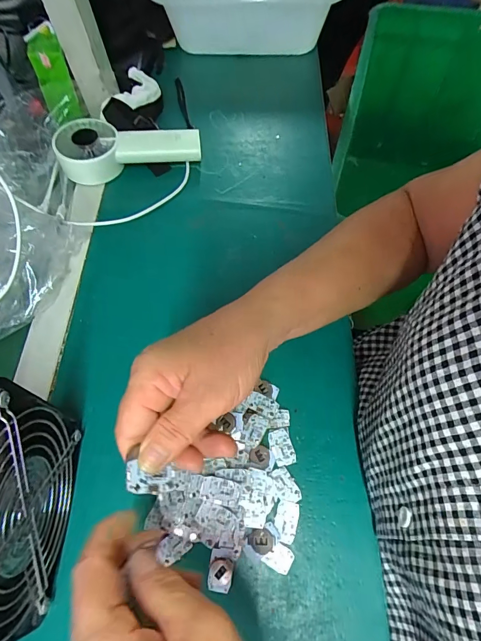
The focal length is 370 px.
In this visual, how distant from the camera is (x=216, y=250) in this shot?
1.447 feet

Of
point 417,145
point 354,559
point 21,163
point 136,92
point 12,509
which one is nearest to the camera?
point 12,509

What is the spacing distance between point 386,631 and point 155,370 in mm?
264

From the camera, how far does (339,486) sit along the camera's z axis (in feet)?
1.044

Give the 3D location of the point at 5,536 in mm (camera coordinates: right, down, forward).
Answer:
(-146, 135, 230)

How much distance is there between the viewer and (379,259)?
29.7 cm

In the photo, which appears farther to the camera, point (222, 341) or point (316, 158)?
point (316, 158)

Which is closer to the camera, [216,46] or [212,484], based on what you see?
[212,484]

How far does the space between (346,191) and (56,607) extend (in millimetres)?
1070

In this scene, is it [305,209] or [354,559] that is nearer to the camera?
[354,559]

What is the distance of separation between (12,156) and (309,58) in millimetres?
481

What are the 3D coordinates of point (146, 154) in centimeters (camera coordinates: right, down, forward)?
(-12.0, -21.1, 47.3)

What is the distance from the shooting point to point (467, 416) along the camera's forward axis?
0.201 m

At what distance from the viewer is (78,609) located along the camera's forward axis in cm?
16.1

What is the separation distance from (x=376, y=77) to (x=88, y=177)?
73.6cm

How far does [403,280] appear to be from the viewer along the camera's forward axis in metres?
0.323

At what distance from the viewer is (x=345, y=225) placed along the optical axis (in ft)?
0.996

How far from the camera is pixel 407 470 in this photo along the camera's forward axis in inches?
9.48

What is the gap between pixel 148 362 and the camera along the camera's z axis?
8.42 inches

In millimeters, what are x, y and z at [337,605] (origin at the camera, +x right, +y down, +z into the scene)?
(74, 216, 282)

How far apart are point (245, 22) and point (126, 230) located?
0.377m

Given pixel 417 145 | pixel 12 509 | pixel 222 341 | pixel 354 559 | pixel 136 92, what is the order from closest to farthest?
pixel 222 341 → pixel 12 509 → pixel 354 559 → pixel 136 92 → pixel 417 145

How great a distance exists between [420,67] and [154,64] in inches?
25.75
